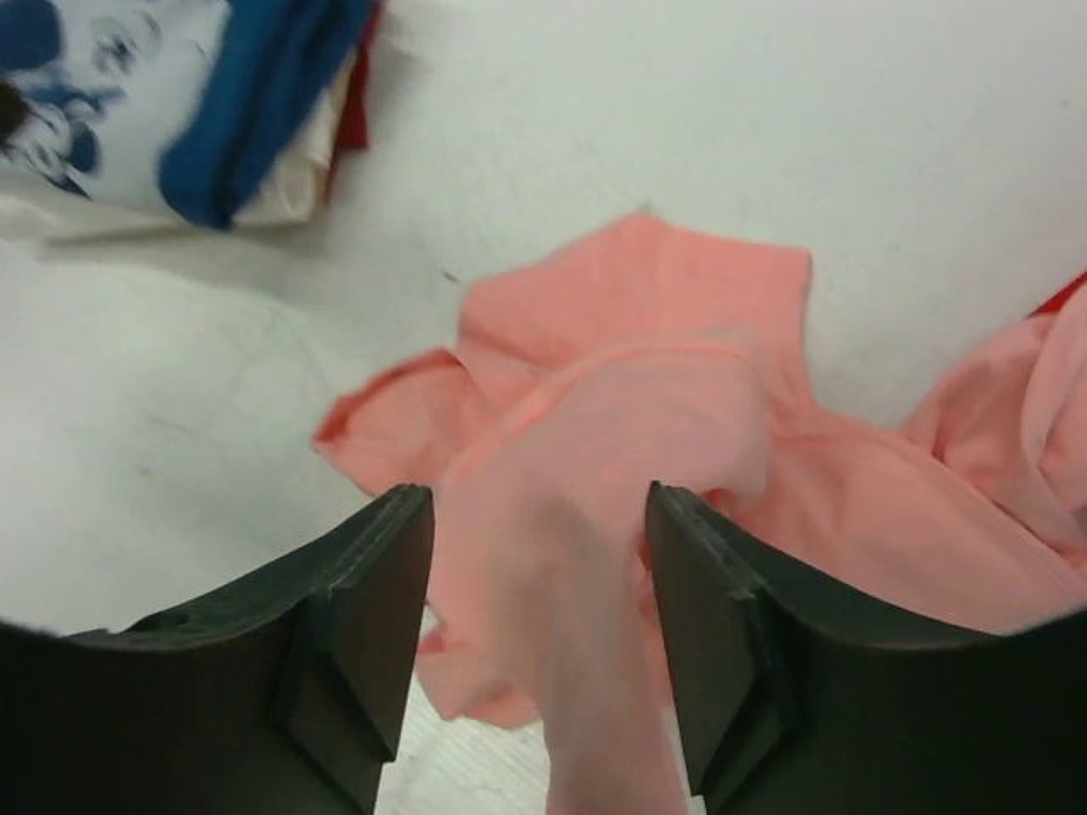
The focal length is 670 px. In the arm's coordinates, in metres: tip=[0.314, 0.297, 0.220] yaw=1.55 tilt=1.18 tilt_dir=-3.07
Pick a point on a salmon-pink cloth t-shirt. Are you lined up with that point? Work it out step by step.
Salmon-pink cloth t-shirt: at (632, 314)
Going straight down, the gripper lands at: (613, 561)
Error right in the image ≈ 0.015 m
Error up in the image ≈ 0.141 m
Image right, in the arm's axes = (cos(yaw), sin(yaw)) = (cos(1.55), sin(1.55)) = (0.021, 1.000)
Image up, in the arm's axes = (-sin(yaw), cos(yaw)) = (-1.000, 0.021)
Move = error right · image right + error up · image up = 0.015 · (0.021, 1.000) + 0.141 · (-1.000, 0.021) = (-0.141, 0.018) m
Goal = tip + move = (0.314, 0.297) + (-0.141, 0.018) = (0.173, 0.315) m
Length of the move = √((-0.141)² + 0.018²) = 0.142 m
Lined up (within 0.02 m)? 0.142 ≥ 0.02, so no
